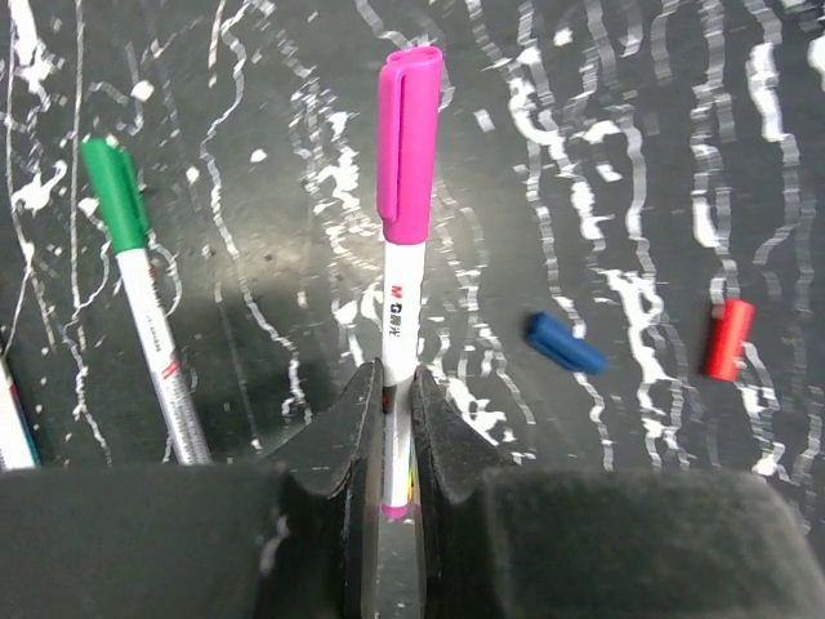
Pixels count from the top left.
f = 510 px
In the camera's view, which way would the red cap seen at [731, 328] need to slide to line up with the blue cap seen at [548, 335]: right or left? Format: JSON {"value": "left"}
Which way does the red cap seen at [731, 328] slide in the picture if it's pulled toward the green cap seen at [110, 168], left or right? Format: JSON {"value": "left"}
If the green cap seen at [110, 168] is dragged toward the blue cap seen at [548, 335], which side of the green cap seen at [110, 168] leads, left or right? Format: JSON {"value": "right"}
